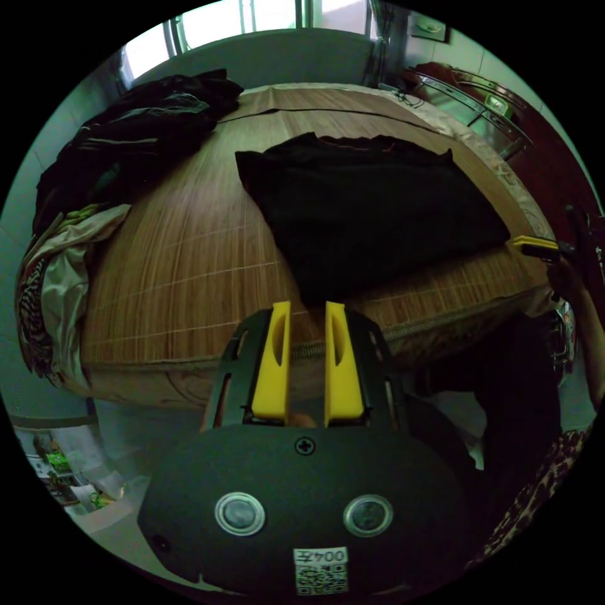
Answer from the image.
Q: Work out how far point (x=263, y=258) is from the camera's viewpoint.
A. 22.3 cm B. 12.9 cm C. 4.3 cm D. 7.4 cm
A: A
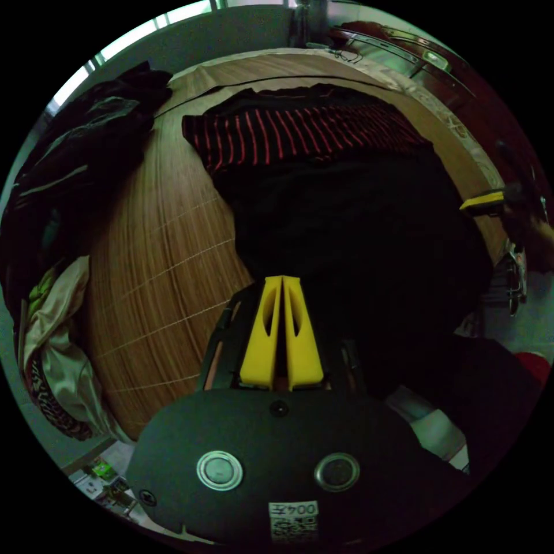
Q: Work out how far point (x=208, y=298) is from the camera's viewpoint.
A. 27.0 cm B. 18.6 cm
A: B
